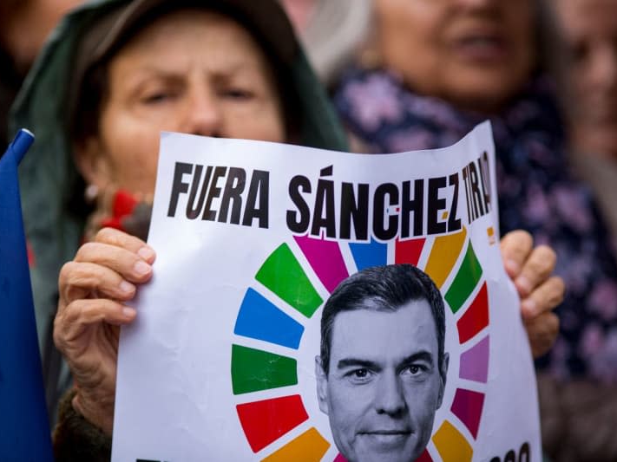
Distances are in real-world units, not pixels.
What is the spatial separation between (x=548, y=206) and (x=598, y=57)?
81 cm

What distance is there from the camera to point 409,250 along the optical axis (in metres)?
2.68

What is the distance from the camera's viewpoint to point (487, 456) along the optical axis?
9.13 feet

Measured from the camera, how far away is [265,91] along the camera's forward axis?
375 cm

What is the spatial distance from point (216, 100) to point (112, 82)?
25 cm

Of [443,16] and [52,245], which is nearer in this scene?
[52,245]

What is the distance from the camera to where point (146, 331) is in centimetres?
272

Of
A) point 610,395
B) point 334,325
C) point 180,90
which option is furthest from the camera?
point 610,395

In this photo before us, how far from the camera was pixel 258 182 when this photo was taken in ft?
8.90

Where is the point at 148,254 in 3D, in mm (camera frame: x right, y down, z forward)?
(-205, 30, 2756)

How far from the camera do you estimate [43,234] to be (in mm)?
3851

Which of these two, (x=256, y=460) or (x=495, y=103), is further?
(x=495, y=103)

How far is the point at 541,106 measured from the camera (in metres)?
5.75

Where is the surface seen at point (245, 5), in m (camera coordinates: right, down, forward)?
(-0.11, -0.39, 3.69)

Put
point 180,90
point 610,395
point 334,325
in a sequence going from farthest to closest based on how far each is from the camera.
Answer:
point 610,395 > point 180,90 > point 334,325

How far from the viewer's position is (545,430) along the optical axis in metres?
5.00

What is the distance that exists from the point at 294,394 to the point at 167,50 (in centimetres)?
117

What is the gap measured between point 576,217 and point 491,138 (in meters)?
2.67

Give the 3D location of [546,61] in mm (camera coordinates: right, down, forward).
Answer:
(655, -468, 5899)

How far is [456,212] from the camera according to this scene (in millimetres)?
2774

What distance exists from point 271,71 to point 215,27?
0.18 m

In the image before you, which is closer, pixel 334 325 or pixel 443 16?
pixel 334 325

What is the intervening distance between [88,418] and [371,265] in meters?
0.56
